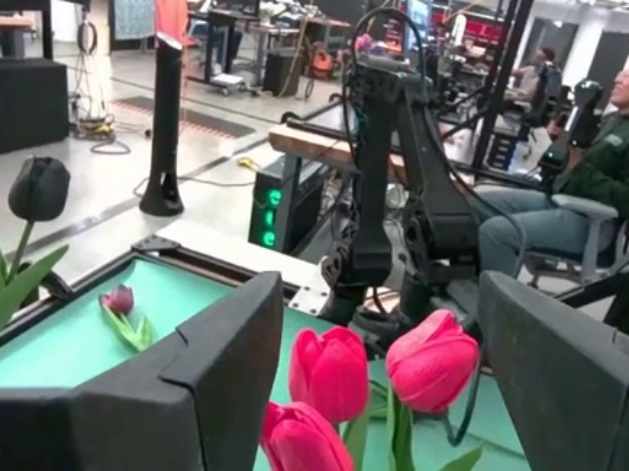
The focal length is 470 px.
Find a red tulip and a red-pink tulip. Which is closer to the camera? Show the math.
Red tulip: pixel (300, 441), depth ≈ 15.6 cm
Red-pink tulip: pixel (432, 355), depth ≈ 20.3 cm
Comparison: 15.6 < 20.3
Answer: red tulip
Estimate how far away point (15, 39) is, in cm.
328.9
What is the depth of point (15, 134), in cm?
314.8
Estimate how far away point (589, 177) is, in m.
1.885
